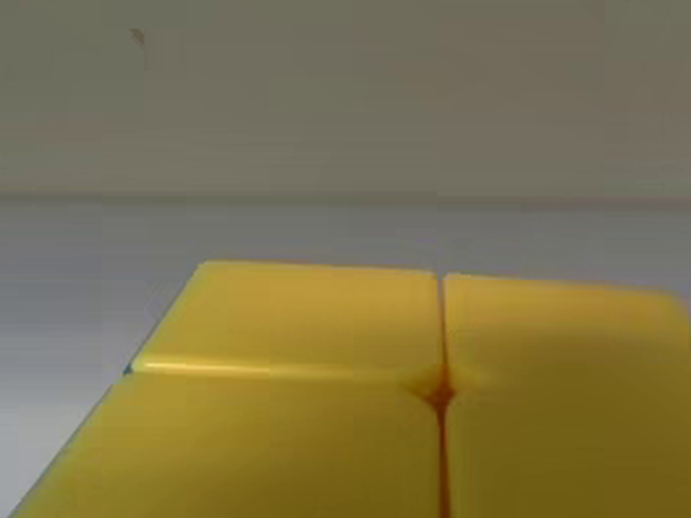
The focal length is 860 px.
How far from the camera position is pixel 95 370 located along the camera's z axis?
191mm

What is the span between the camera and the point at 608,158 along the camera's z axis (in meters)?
0.221

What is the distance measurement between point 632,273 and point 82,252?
0.458 ft

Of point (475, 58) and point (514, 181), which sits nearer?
point (475, 58)

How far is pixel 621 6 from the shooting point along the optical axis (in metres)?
0.195

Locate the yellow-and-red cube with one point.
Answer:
(438, 446)

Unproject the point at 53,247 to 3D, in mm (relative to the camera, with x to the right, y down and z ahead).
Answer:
(-72, -3, 222)

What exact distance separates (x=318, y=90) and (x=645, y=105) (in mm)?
83

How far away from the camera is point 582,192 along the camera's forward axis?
0.748ft

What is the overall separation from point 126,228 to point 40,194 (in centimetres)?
2.4

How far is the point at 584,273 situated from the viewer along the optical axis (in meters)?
0.218

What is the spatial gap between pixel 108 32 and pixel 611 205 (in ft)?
0.446

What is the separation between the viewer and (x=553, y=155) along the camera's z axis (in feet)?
0.722

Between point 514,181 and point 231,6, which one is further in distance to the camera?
point 514,181

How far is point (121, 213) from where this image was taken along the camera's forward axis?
9.09 inches

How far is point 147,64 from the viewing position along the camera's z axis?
205mm

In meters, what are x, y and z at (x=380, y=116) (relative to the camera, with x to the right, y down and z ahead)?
(0.009, -0.035, 0.213)
